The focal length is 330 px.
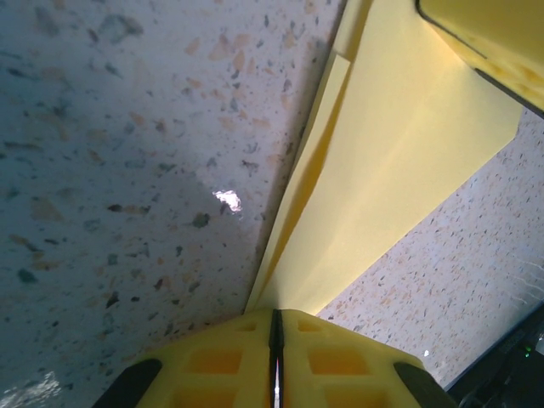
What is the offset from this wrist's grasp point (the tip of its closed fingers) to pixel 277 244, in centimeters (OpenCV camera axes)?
(0.0, -2.4, -0.8)

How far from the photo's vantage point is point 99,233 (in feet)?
0.190

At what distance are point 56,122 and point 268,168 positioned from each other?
40 mm

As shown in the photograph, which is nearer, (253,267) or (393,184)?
(253,267)

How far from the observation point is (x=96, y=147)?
53 millimetres

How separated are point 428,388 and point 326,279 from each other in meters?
0.050

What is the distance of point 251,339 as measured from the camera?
0.072 meters

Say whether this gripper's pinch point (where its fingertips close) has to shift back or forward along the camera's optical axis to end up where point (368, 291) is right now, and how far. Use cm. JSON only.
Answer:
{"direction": "forward", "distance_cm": 3.0}

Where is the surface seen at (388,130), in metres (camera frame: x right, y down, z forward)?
(0.033, -0.021, 0.093)

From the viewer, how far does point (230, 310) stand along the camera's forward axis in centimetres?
8.4

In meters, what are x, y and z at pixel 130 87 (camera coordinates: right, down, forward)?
(-0.022, -0.018, 0.052)

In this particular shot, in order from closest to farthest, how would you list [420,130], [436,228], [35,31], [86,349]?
1. [35,31]
2. [86,349]
3. [420,130]
4. [436,228]

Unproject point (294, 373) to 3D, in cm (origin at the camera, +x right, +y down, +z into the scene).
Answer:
(0.4, 3.1, 6.0)

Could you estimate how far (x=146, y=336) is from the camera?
2.85 inches

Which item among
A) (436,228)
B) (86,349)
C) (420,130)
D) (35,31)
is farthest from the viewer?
(436,228)

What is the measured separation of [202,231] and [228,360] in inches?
1.13

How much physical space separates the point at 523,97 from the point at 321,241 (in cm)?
7.0

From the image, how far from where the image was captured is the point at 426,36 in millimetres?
85

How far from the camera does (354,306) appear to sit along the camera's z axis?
4.74 inches

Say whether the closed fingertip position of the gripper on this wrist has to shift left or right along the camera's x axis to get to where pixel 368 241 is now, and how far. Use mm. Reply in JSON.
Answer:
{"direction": "right", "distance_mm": 31}

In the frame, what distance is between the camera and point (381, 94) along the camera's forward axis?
8.5 cm

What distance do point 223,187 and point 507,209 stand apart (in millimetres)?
175

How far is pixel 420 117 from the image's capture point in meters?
0.100

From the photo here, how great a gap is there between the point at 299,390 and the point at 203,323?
0.033 metres

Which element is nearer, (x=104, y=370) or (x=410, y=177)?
(x=104, y=370)

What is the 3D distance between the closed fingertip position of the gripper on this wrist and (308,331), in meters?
0.020
